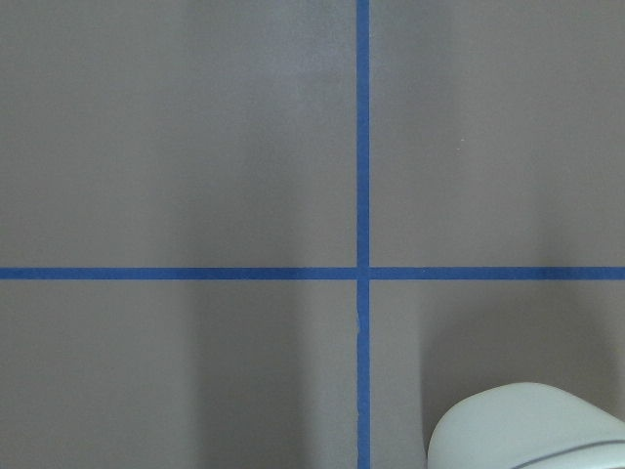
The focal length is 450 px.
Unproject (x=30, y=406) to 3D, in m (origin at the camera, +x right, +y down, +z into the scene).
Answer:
(-0.236, 0.145, 0.375)

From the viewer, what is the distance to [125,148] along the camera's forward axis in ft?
1.23

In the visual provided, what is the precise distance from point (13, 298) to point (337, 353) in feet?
0.90

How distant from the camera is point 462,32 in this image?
357mm

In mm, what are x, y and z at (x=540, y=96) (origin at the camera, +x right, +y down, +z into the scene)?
(177, -107, 352)

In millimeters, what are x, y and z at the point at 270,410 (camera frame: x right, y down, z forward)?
(-34, 142, 361)

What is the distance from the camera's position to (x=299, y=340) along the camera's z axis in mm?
361

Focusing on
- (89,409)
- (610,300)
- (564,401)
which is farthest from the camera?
(89,409)

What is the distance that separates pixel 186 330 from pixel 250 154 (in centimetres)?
15.2

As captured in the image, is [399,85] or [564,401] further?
[399,85]

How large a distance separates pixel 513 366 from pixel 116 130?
1.216ft

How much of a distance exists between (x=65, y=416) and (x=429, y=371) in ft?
0.98

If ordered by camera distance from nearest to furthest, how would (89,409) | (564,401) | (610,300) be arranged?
(564,401)
(610,300)
(89,409)

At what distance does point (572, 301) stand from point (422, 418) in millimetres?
147

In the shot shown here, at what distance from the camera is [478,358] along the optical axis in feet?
1.15

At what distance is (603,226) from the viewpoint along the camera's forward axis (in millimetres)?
347

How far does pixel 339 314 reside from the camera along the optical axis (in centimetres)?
35.9

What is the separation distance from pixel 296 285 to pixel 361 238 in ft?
0.21

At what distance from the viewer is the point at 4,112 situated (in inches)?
15.06

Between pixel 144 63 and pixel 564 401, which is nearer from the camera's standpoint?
pixel 564 401

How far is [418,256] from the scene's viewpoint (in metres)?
0.36

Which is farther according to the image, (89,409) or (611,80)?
(89,409)

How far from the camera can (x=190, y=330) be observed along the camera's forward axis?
36.7 cm
